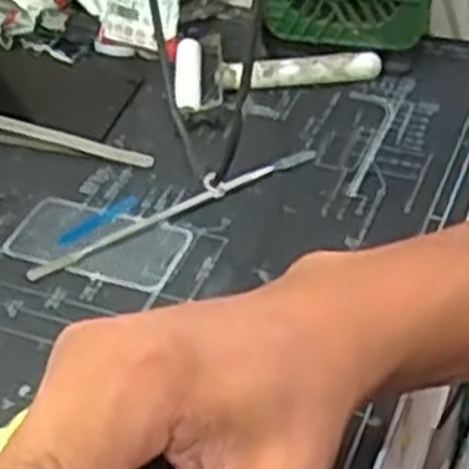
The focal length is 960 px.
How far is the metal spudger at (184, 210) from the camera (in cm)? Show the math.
Edges: (26, 278), (311, 152)
True size ≈ 16.1 cm
Size in the image = sqrt((311 - 26)^2 + (278 - 152)^2) = 312 px
Distance from the camera = focal length * true size / size in the image = 960 * 16.1 / 312 = 49.5 cm
